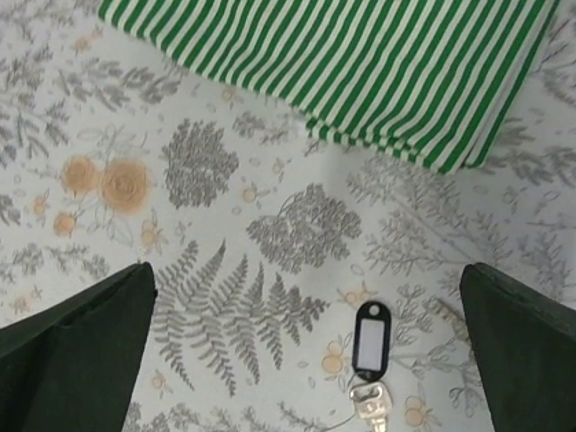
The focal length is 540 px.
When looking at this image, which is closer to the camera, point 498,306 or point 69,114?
point 498,306

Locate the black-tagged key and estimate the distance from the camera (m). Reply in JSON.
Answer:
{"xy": [370, 354], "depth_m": 0.331}

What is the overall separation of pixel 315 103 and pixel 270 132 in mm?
43

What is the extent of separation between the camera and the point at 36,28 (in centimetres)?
42.9

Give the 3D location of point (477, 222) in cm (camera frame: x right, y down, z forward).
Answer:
(11.4, 0.4, 31.8)

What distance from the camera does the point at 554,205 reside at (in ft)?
1.00

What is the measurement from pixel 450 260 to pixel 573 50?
0.475 feet

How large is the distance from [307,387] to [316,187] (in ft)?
0.42

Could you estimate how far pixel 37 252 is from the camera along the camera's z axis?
0.41m

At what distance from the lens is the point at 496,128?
1.012 ft

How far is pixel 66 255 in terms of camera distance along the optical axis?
1.330 ft

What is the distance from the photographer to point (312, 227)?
349mm

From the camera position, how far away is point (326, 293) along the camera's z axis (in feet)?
1.13

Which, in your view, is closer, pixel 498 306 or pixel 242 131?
pixel 498 306

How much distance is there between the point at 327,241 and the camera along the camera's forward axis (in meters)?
0.34

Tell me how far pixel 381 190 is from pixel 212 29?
0.16 metres

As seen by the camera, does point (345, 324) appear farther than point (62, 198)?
No

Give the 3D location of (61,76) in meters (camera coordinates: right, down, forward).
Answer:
(-0.174, -0.108, 0.419)
